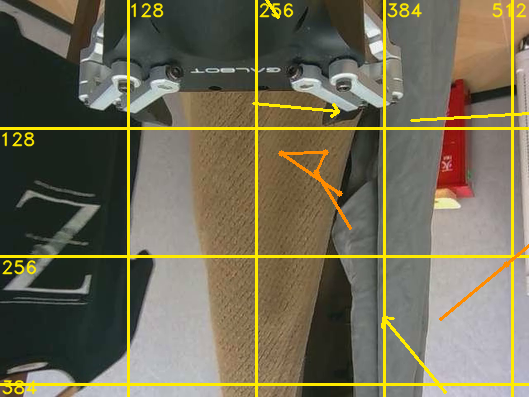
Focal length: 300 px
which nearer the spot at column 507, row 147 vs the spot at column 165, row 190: spot at column 507, row 147
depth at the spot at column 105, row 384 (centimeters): 130
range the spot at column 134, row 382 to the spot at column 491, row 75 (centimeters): 212
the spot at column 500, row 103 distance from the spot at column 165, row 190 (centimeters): 163
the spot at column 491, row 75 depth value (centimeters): 129
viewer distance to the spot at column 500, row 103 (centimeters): 130
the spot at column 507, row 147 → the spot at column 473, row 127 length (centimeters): 16
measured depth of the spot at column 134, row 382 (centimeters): 138
